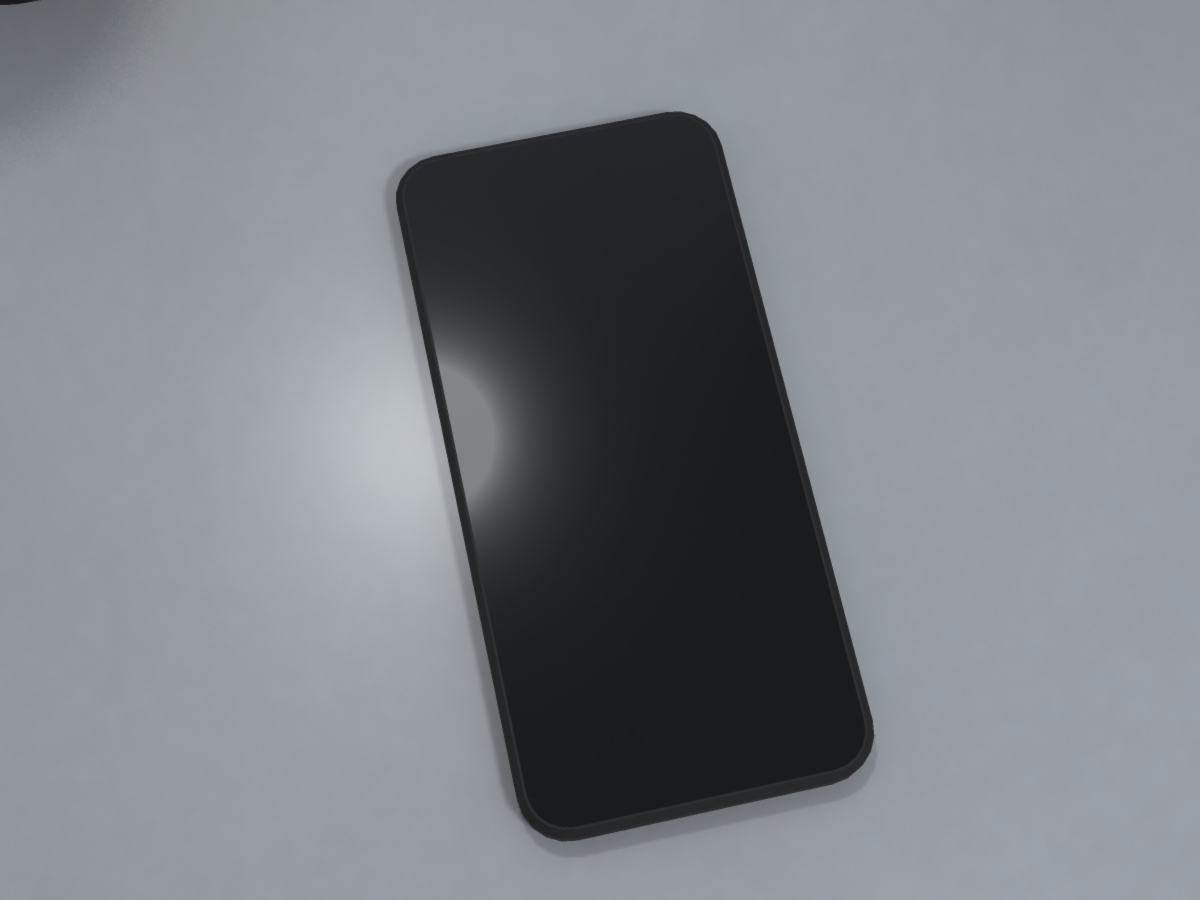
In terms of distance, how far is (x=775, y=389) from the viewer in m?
0.380

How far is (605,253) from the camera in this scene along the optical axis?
15.30 inches

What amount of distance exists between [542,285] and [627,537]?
0.057 meters

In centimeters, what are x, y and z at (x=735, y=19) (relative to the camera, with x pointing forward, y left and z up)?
(41.5, -3.0, 9.6)

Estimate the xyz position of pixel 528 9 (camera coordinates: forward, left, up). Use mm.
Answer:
(415, 16, 98)

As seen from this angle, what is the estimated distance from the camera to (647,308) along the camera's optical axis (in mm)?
385

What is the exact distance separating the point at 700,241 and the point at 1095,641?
0.115 metres

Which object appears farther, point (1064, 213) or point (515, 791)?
point (1064, 213)

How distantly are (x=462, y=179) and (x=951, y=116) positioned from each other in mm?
108

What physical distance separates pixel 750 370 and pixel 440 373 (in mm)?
63

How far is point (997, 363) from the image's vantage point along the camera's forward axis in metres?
0.391

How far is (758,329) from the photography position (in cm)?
38.4

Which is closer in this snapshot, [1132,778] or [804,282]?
[1132,778]

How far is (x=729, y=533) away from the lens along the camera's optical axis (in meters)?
0.371

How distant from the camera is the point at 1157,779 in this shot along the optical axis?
0.366m

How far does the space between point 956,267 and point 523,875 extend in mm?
156

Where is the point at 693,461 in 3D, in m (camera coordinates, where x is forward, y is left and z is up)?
(0.375, -0.019, -0.002)

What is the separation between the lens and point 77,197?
15.72 inches

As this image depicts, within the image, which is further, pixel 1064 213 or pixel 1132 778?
pixel 1064 213

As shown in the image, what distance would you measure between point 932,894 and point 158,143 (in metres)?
0.225

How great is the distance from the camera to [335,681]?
0.369m
